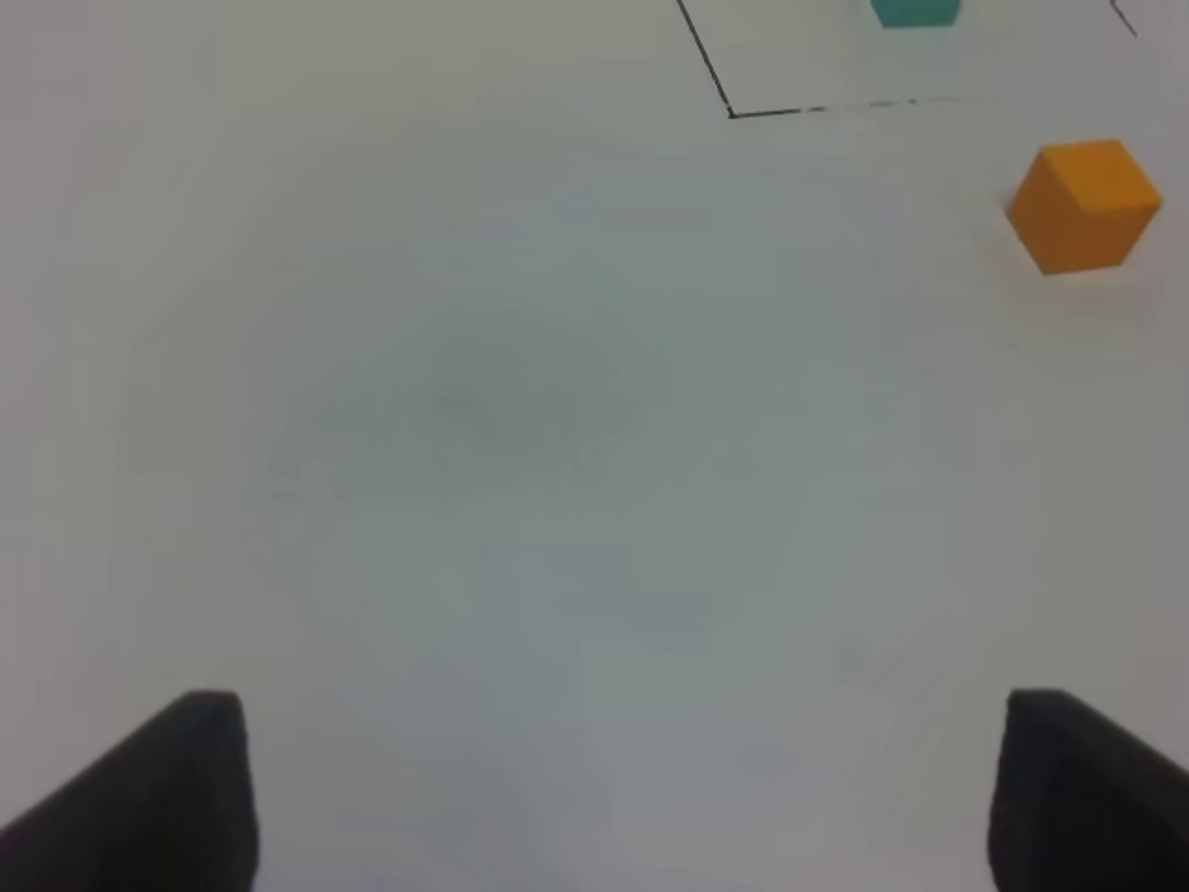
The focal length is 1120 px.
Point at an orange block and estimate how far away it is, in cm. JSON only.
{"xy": [1084, 205], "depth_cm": 46.9}
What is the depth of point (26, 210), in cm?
46.5
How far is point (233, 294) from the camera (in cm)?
45.0
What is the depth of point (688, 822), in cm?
34.7
